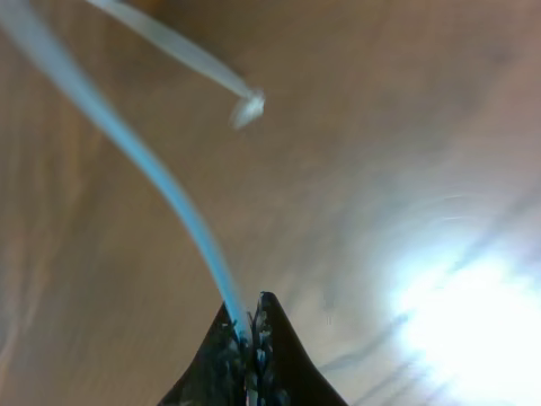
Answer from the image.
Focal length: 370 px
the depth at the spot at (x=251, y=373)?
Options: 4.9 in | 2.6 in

2.6 in

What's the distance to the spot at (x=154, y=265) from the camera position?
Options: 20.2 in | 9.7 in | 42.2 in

9.7 in

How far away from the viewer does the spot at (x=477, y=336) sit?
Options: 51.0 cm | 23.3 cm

23.3 cm

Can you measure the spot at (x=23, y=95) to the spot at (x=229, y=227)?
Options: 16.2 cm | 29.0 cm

16.2 cm

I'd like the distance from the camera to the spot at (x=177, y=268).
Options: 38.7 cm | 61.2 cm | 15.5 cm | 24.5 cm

24.5 cm

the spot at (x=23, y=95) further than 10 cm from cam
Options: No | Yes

Yes

